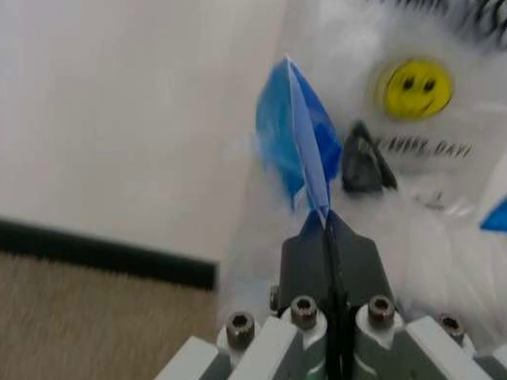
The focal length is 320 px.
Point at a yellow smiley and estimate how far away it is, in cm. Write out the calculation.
Location: (414, 88)
Edges: (402, 63), (428, 116)
Span in pixels = √((428 − 402)² + (116 − 63)²) = 59 px
Physical span ≈ 7.7 cm
Distance from the camera = focal length × physical span ÷ span in pixels = 320 × 7.7 ÷ 59 = 41.8 cm
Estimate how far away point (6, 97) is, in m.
0.380
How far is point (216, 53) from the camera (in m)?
0.385
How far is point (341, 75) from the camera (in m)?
0.342
